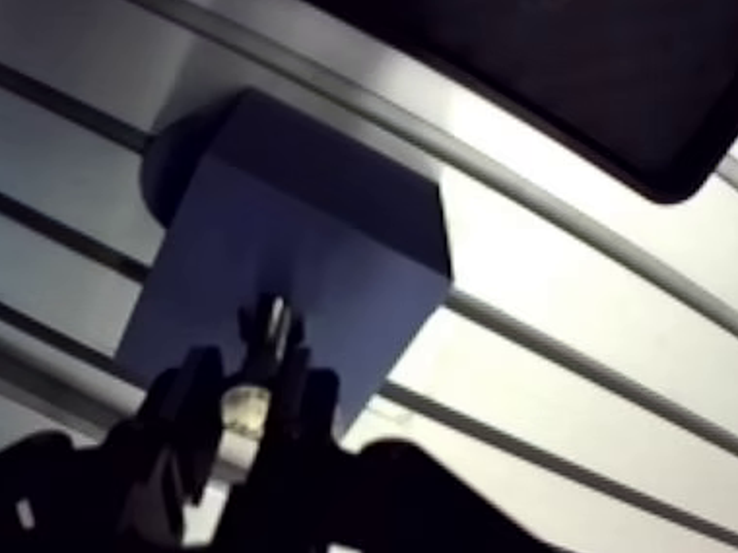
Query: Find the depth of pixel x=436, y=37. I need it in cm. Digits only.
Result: 23.2
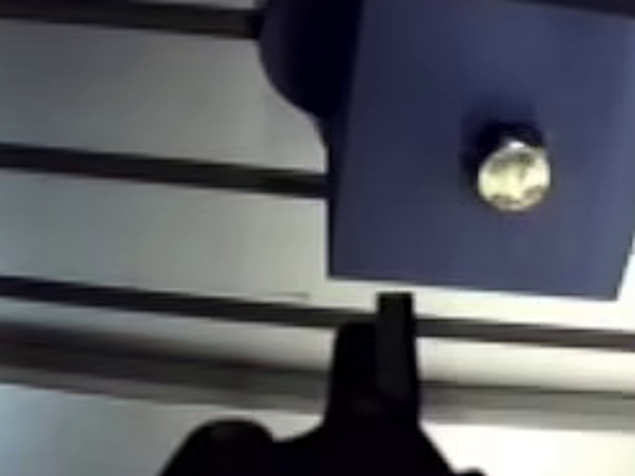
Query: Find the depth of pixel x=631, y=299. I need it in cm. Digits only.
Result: 32.5
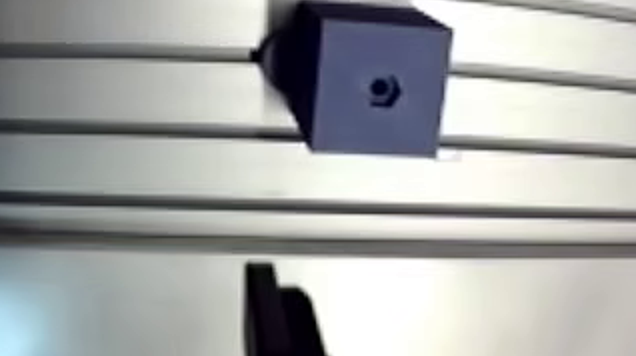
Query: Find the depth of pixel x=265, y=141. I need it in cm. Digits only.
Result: 49.0
